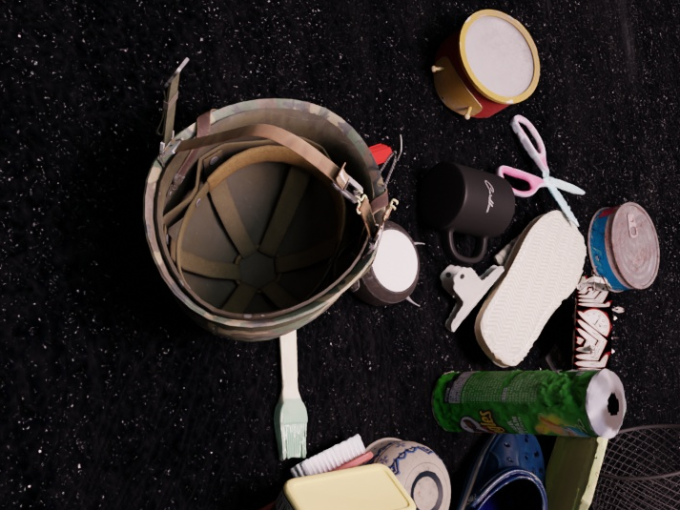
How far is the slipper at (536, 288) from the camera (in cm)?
111.7
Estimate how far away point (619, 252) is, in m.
1.285
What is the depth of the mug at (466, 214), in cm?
102.7
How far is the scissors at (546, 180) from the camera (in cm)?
117.2
